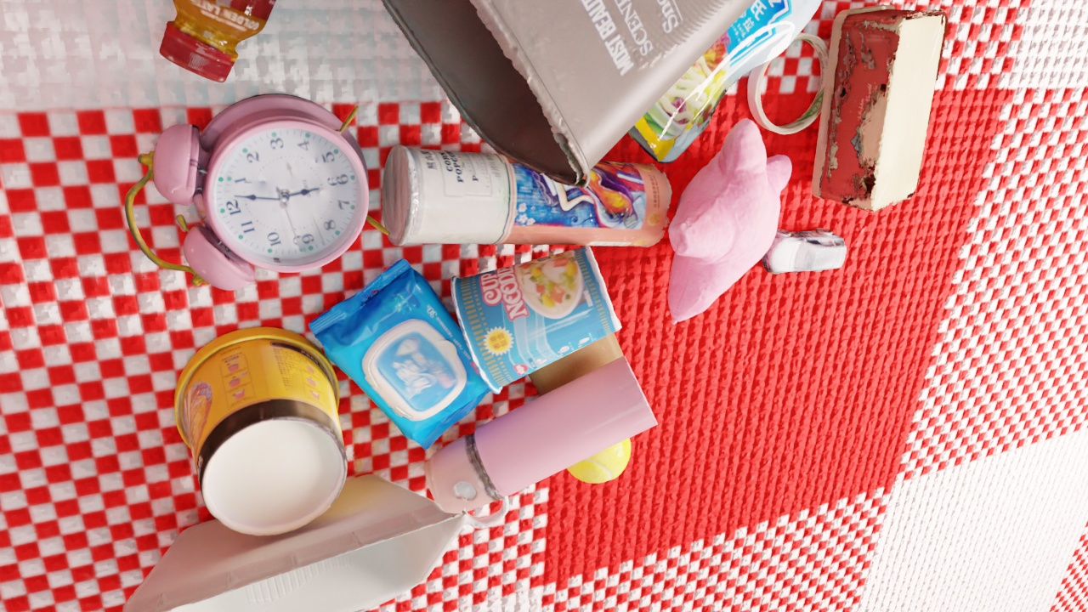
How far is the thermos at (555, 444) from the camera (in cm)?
67.3
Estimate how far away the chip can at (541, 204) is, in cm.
59.5
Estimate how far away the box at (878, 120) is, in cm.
68.9
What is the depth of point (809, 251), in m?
0.744
